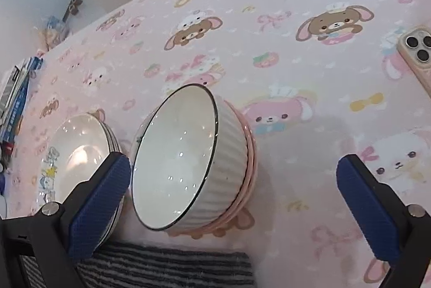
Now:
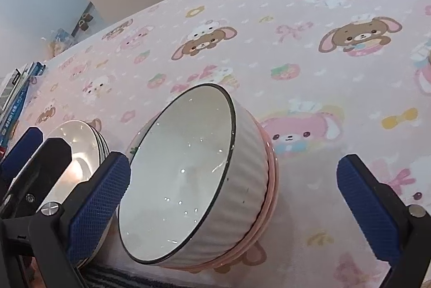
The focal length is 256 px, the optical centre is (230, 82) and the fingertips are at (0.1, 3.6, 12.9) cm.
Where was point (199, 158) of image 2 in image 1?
[193, 143]
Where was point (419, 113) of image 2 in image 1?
[384, 97]
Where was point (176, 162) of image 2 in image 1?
[174, 148]
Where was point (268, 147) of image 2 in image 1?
[246, 132]
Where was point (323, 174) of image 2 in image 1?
[299, 151]
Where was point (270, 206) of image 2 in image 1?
[250, 179]
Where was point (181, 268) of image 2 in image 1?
[185, 233]
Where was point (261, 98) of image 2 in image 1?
[245, 84]
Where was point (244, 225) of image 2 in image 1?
[230, 196]
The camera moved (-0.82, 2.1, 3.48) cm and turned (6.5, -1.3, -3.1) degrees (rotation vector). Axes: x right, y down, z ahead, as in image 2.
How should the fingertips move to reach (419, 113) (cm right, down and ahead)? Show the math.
In image 1: (384, 97)
Lens distortion: too large to triangulate
Depth by eye: about 17.4 cm
Right of the camera: about 16.1 cm
Down from the camera: about 2.7 cm
From the fingertips = (right, down, depth) - fingertips = (16.1, 2.7, 17.4) - (0.1, 3.6, 12.9) = (16.0, -0.9, 4.5) cm
Between the fingers? no
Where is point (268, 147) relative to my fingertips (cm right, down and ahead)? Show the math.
In image 1: (246, 132)
Lens distortion: small
With the camera's turn undone = (246, 132) rotated by (-6.5, 1.3, 3.1) degrees = (249, 164)
Parallax in x = 249 - 268 = -19 px
Pixels from centre = 249 - 230 = 19 px
Depth = (focal length * move right - pixels from centre * move ahead) / parallax = (256 * (-0.82) - 19 * 3.48) / (-19) = (-209.92 - 66.12) / (-19) = -276.04 / (-19) = 14.5 cm
Right of the camera = (x - centre x) * depth / focal length = (268 - 230) * 14.5 / 256 = 2.2 cm
Down from the camera = (y - centre y) * depth / focal length = (147 - 82) * 14.5 / 256 = 3.7 cm
From the fingertips = (right, down, depth) - fingertips = (2.2, 3.7, 14.5) - (0.1, 3.6, 12.9) = (2.1, 0.1, 1.6) cm
Between the fingers? maybe
